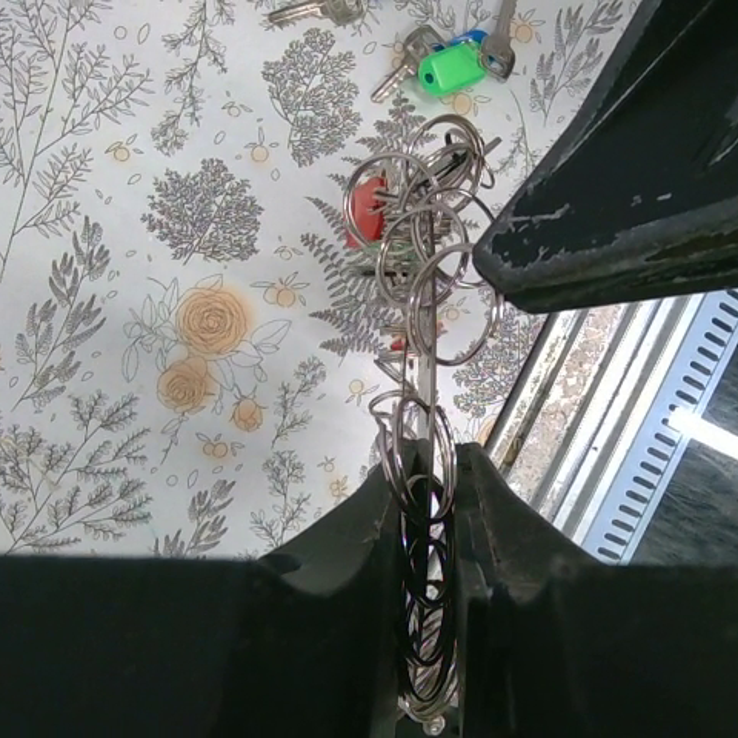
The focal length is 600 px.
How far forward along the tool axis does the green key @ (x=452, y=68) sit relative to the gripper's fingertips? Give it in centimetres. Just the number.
27.0
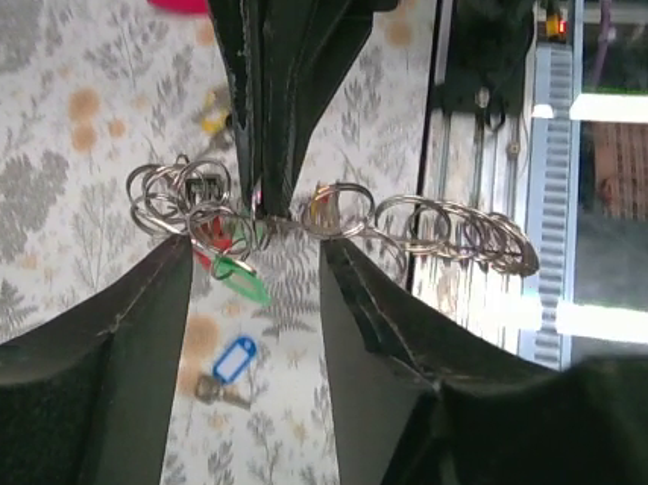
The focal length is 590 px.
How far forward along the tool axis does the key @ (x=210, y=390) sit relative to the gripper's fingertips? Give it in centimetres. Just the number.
10.9
